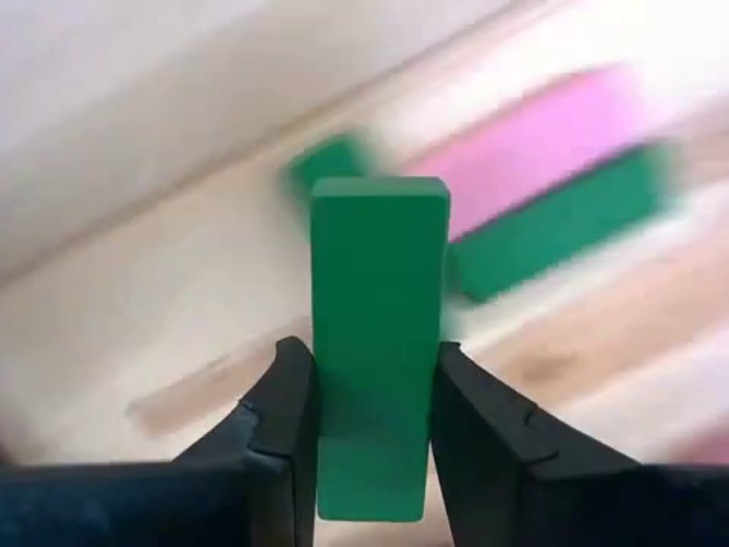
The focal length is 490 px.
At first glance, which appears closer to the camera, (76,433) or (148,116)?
(148,116)

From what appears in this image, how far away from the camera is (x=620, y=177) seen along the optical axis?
0.511ft

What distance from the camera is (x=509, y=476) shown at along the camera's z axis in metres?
0.065

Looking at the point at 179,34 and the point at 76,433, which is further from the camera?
the point at 76,433

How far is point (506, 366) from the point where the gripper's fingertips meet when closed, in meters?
0.094

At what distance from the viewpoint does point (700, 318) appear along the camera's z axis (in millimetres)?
198

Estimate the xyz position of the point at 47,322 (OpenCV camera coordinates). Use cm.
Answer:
(-10.0, 1.6, 14.8)

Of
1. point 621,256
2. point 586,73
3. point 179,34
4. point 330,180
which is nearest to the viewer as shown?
point 330,180

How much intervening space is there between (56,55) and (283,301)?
94 millimetres

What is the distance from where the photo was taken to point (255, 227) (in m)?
0.152

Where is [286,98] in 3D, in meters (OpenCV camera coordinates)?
(-0.023, -0.051, 0.141)

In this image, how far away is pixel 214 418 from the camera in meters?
0.171

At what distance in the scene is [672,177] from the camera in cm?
17.5

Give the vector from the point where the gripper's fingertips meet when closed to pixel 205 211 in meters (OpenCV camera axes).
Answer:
(-0.051, -0.039, 0.037)

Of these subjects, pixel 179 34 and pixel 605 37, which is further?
pixel 605 37

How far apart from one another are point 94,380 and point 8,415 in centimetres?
3.2

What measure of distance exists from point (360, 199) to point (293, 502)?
0.046 m

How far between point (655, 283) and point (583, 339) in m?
0.033

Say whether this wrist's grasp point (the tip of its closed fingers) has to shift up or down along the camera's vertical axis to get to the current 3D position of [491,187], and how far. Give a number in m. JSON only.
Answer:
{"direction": "up", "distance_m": 0.045}

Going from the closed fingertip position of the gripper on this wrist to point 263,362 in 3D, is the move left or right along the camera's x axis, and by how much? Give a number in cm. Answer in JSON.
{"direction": "left", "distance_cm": 3.8}

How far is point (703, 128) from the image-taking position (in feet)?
0.562

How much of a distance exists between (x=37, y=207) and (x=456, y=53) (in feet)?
0.429

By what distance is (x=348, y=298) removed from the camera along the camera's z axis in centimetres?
8.7

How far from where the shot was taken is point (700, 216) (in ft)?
0.599

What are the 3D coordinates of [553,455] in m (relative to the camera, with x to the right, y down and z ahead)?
(0.023, 0.022, 0.062)

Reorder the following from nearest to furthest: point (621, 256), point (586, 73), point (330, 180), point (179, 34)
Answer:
point (330, 180)
point (179, 34)
point (586, 73)
point (621, 256)

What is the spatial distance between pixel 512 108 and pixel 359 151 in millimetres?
48
